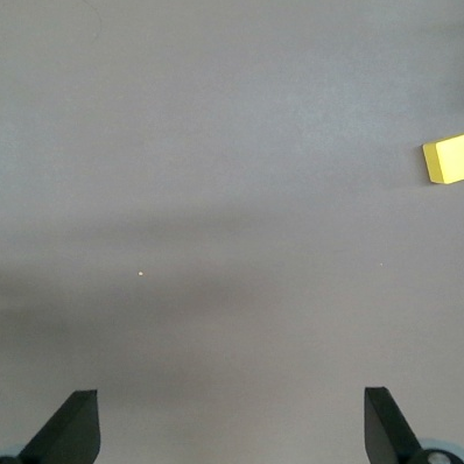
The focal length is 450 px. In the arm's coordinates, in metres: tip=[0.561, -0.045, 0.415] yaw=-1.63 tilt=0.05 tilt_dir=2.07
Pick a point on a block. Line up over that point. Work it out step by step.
Block: pixel (454, 160)
Spot straight below the gripper: (264, 232)
Gap right in the image ≈ 0.220 m
Gap up in the image ≈ 0.087 m
Image right, in the arm's axes = (cos(yaw), sin(yaw)) = (cos(-1.63), sin(-1.63)) = (-0.059, -0.998)
Image up, in the arm's axes = (-sin(yaw), cos(yaw)) = (0.998, -0.059)
Move = gap right × image right + gap up × image up = 0.220 × (-0.059, -0.998) + 0.087 × (0.998, -0.059) = (0.074, -0.225) m
Target = tip + move = (0.561, -0.045) + (0.074, -0.225) = (0.635, -0.270) m
Length of the move = √(0.074² + (-0.225)²) = 0.237 m
Lined up before the move (within 0.02 m)? 0.237 ≥ 0.02, so no
